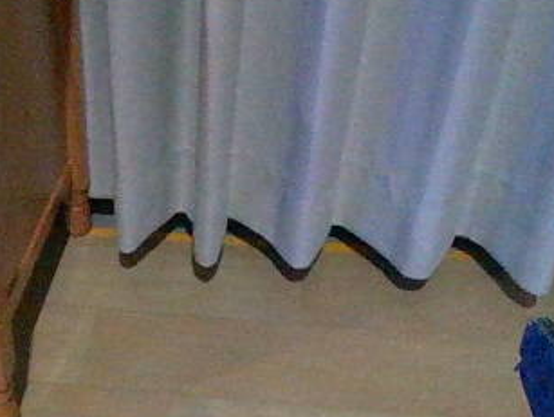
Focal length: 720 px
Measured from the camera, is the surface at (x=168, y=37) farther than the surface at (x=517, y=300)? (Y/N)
N
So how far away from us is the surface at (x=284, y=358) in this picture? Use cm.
85.3 centimeters, roughly.
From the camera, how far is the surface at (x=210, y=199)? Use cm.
Approximately 92.0 centimeters.
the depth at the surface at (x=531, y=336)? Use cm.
Around 10.7 centimeters.
